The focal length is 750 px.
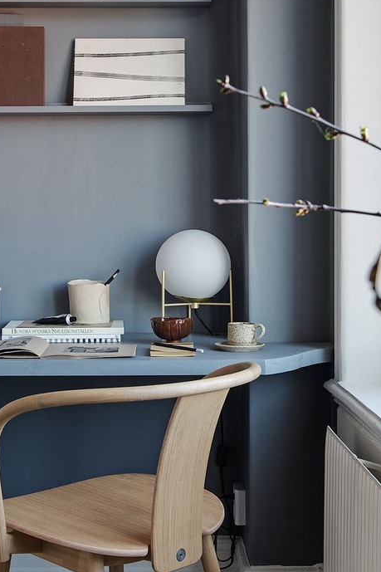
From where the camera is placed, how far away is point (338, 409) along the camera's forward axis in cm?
209

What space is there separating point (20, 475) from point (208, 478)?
23.6 inches

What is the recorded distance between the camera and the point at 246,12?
212cm

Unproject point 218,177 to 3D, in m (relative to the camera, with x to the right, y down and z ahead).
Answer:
(0.09, -0.35, 2.39)

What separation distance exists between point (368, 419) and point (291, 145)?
839mm

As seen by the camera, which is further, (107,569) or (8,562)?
(107,569)

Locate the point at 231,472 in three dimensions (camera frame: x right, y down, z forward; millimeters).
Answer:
(127, 590, 2418)

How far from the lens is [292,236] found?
214 centimetres

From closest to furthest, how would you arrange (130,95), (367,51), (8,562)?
(8,562), (367,51), (130,95)

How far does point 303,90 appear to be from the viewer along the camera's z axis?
2123 millimetres

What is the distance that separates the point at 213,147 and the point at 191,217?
0.23 m

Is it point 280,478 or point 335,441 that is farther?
point 280,478

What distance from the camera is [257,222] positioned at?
2133 millimetres

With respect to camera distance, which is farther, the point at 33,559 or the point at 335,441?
the point at 33,559

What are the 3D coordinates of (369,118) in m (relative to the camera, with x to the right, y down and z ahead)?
(0.47, -0.44, 1.97)

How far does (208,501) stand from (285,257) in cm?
73

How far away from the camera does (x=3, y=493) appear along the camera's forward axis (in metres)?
2.40

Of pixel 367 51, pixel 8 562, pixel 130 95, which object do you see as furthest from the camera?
pixel 130 95

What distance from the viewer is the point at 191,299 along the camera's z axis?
7.65ft

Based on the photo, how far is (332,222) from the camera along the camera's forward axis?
2.10 metres

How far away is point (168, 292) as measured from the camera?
2333 millimetres

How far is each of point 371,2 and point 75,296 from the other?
3.76 ft

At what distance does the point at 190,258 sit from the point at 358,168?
0.53 metres
